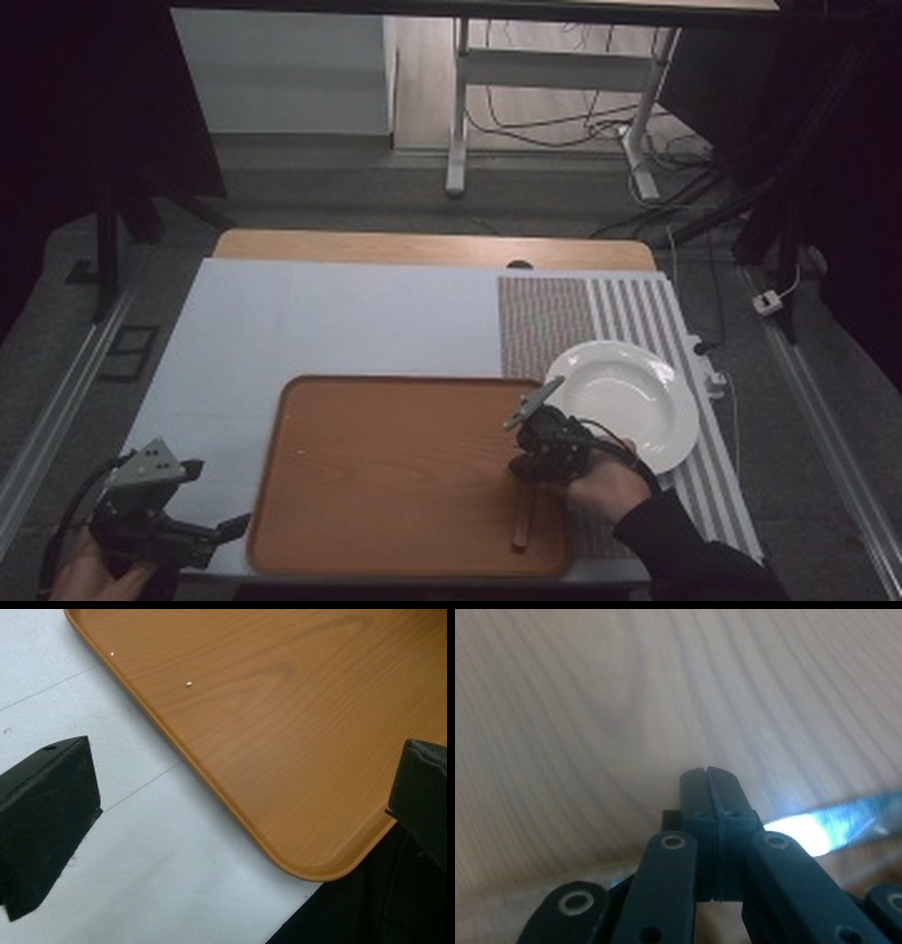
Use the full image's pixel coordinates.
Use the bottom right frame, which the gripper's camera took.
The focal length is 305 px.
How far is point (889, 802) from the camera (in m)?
0.108
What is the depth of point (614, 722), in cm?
11.8
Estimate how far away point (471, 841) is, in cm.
11.7
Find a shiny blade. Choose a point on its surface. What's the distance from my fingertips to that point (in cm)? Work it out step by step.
Where the fingertips would meet: at (701, 793), depth ≈ 11.2 cm
Shiny blade: at (872, 812), depth ≈ 10.8 cm
Forward = object depth − fingertip depth = 10.8 − 11.2 = -0.4 cm
Right of the fingertips ≈ 6.1 cm
Down from the fingertips ≈ 0.6 cm
Straight-line distance = √(forward² + right² + down²) = √((-0.4)² + 6.1² + 0.6²) = 6.1 cm
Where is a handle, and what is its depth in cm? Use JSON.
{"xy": [508, 906], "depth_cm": 11.3}
